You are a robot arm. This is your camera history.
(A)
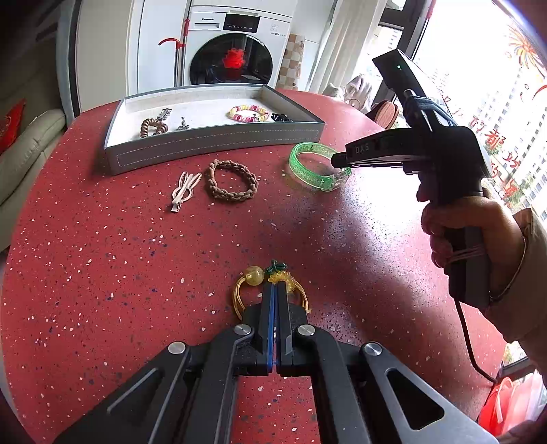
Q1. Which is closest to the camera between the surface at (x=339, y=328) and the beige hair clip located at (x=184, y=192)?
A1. the surface at (x=339, y=328)

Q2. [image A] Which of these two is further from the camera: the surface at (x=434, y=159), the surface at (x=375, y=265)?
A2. the surface at (x=375, y=265)

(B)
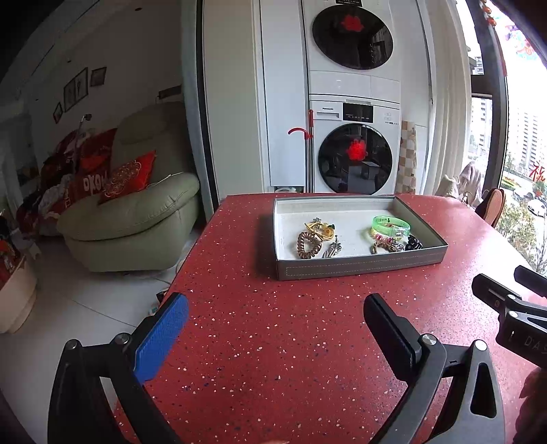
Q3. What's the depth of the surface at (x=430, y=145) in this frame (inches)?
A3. 46.0 in

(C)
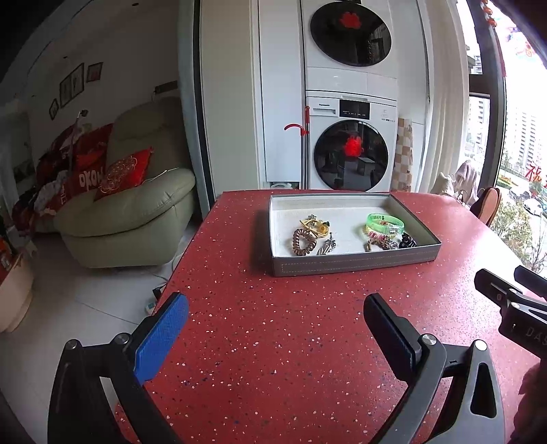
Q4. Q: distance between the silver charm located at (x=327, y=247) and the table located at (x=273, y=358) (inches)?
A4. 7.8 in

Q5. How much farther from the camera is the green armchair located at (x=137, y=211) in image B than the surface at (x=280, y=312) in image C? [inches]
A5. 21.8 in

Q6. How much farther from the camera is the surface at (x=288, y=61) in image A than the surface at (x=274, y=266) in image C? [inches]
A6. 29.2 in

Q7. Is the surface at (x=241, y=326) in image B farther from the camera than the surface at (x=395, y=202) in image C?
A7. no

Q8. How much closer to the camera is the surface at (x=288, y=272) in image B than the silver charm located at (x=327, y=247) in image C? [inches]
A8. 2.3 in

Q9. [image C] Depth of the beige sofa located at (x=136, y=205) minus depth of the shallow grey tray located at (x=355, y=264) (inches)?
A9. 19.7 in

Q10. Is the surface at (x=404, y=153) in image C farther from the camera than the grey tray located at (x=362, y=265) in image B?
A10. yes

